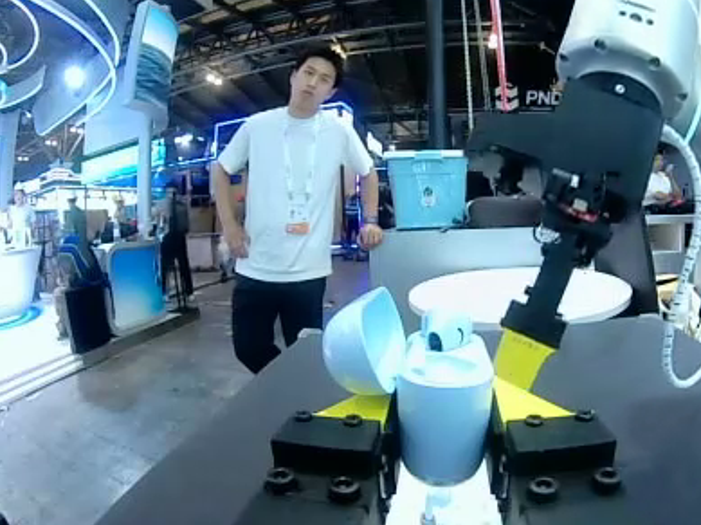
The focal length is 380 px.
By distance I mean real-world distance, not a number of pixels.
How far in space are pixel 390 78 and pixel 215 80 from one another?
3.110 meters

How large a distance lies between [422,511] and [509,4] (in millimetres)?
5529

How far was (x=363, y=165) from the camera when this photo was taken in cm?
135.9

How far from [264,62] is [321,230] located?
584.3 centimetres

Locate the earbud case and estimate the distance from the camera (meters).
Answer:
(442, 377), 0.092 meters

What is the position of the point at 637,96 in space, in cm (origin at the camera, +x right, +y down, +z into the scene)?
(15.9, -9.6, 15.5)

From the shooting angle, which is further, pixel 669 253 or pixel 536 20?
pixel 536 20

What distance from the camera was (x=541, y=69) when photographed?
480.2 centimetres

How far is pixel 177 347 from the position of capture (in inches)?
107.29

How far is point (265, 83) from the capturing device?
6.067 meters

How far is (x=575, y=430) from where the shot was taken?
2.88 inches

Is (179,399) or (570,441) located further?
(179,399)

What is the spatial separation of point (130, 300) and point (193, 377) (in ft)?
3.623

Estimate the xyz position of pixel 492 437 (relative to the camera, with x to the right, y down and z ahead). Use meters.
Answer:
(0.037, 0.050, 0.093)

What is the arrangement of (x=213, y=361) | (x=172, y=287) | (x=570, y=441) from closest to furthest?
1. (x=570, y=441)
2. (x=213, y=361)
3. (x=172, y=287)

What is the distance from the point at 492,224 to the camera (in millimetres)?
1321

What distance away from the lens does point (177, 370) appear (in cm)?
226.7

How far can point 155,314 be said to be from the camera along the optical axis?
3071 millimetres
